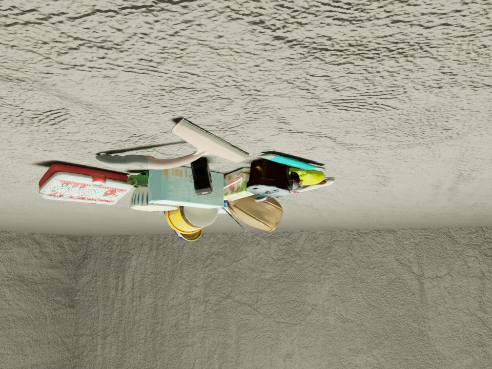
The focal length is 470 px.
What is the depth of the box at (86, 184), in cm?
98.4
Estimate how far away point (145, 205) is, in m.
1.096
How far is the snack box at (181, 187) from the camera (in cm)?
97.9
